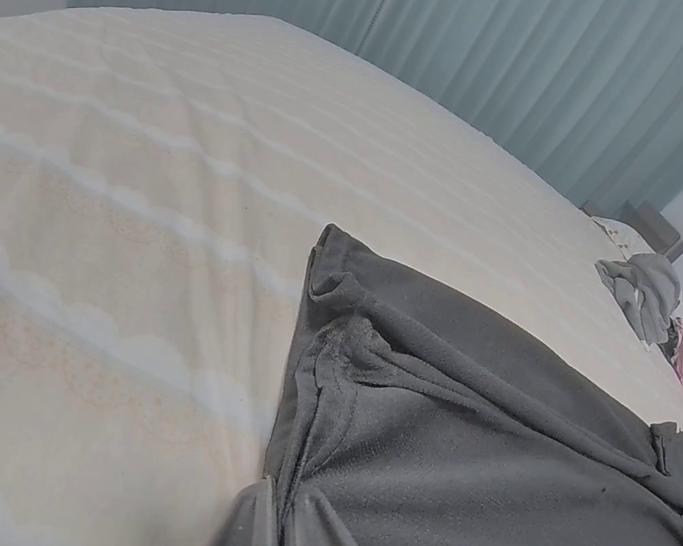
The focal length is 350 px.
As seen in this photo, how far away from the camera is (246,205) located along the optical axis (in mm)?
214

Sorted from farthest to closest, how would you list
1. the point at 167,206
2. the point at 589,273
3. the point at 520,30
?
1. the point at 520,30
2. the point at 589,273
3. the point at 167,206

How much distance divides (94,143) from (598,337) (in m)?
0.552

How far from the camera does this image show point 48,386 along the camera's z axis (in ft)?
0.291

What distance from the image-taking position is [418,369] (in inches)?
6.31

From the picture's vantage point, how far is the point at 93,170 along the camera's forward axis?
0.166m

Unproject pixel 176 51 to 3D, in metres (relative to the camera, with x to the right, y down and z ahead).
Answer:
(-0.197, -0.288, 0.380)

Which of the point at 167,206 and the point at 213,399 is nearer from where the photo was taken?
the point at 213,399

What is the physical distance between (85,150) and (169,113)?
9.5 cm

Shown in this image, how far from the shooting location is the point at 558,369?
23.8 centimetres

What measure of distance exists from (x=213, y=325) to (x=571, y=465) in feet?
0.719

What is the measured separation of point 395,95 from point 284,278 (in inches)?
31.04

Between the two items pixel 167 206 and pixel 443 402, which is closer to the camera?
pixel 443 402

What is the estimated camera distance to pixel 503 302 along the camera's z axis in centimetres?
30.5

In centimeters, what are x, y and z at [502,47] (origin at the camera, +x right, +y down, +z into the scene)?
(70.6, -95.4, 133.3)

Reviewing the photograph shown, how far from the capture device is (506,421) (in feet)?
0.556

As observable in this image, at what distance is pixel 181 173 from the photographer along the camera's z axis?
0.666 feet

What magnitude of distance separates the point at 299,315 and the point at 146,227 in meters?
0.090

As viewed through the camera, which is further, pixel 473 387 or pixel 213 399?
pixel 473 387

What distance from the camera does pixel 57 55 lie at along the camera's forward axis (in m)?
0.249

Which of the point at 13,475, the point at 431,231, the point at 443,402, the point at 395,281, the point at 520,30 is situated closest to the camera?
the point at 13,475

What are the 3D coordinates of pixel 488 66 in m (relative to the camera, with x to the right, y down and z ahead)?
(0.649, -0.890, 1.390)

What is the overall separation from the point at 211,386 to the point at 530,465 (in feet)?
0.540
